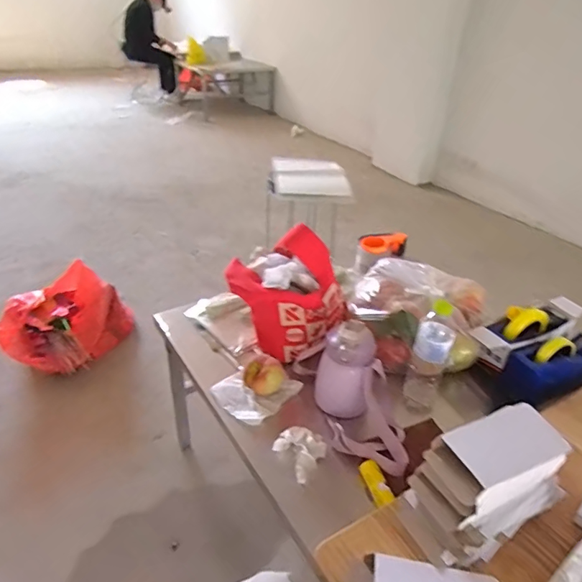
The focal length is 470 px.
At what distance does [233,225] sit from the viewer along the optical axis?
2.520 meters

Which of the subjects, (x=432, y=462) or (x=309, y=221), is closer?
(x=432, y=462)

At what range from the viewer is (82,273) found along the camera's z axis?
69.34 inches

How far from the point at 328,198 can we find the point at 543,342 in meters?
1.108

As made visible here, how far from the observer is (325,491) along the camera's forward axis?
0.820 meters

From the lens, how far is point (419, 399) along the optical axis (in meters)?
0.928

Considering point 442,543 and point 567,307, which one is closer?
point 442,543

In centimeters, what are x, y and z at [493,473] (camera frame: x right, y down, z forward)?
(24.7, 22.2, 57.4)

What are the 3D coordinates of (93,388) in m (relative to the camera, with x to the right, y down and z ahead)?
(-0.637, 0.314, 1.524)

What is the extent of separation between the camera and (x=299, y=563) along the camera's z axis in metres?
1.089

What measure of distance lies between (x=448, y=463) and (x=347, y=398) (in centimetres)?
27.2

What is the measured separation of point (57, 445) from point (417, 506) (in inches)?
41.78

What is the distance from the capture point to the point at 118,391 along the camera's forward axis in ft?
4.893

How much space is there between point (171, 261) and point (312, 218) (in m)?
0.707

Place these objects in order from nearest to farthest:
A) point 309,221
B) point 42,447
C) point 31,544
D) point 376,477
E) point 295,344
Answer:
point 376,477 → point 295,344 → point 31,544 → point 42,447 → point 309,221

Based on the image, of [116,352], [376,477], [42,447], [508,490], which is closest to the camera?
[508,490]

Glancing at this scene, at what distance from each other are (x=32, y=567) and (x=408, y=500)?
0.931 meters

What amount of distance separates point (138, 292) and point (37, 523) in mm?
1142

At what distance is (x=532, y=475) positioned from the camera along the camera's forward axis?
607mm

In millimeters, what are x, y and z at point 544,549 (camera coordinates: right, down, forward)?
(350, 356, 650)

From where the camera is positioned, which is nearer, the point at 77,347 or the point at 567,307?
the point at 567,307

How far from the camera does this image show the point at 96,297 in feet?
5.780

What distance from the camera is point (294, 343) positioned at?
994 mm
